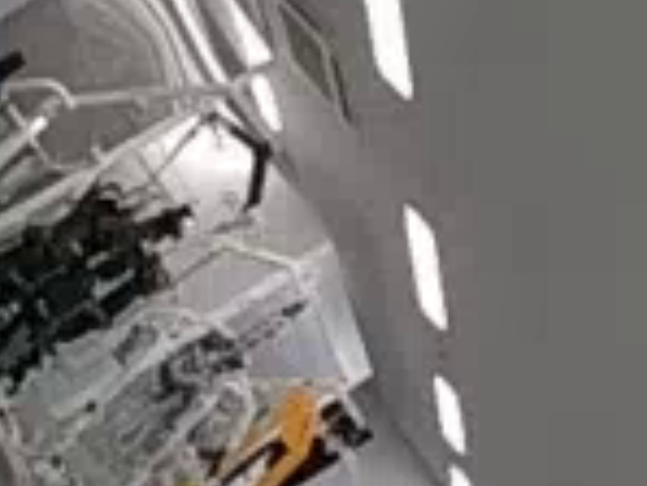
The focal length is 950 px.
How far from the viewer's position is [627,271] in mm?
3796

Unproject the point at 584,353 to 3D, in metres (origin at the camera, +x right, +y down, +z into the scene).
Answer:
(1.271, 0.550, 4.629)

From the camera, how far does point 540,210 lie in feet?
13.904

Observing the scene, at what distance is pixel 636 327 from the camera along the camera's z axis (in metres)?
3.983

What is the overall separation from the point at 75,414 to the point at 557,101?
301.5cm

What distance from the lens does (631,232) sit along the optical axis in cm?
360.1

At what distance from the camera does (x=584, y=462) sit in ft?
17.950

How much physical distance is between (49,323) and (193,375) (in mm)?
1101

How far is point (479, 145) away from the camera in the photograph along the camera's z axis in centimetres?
445.3

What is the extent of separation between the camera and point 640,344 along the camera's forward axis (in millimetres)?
4036

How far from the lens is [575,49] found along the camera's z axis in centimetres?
329.5

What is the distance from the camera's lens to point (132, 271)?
10.987 ft

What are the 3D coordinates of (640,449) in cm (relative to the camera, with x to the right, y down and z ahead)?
(155.8, 102.4, 462.8)

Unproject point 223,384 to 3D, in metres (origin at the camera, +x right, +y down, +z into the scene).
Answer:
(-0.468, 0.661, 4.342)

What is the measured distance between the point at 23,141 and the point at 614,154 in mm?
2239
